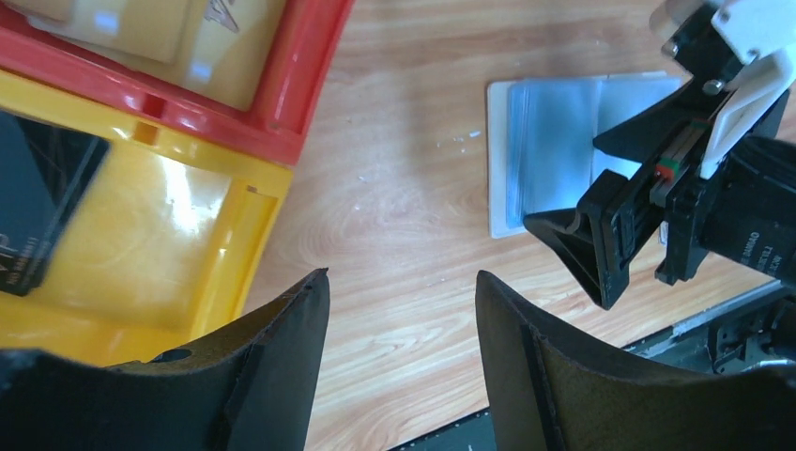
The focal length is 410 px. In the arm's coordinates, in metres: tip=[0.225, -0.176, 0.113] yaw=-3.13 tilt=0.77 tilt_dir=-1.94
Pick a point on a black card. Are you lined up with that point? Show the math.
Black card: pixel (51, 155)
Spot straight below the gripper: (342, 227)
Error right in the picture ≈ -0.137 m
Error up in the picture ≈ 0.042 m
Picture right, in the arm's axes = (cos(yaw), sin(yaw)) = (cos(-3.13), sin(-3.13)) = (-1.000, -0.012)
Picture up, in the arm's axes = (-sin(yaw), cos(yaw)) = (0.012, -1.000)
Move = error right × picture right + error up × picture up = -0.137 × (-1.000, -0.012) + 0.042 × (0.012, -1.000) = (0.138, -0.040) m
Goal = tip + move = (0.225, -0.176) + (0.138, -0.040) = (0.363, -0.216) m
Length of the move = √(0.138² + (-0.040)²) = 0.144 m
Lined up (within 0.02 m)? 0.144 ≥ 0.02, so no
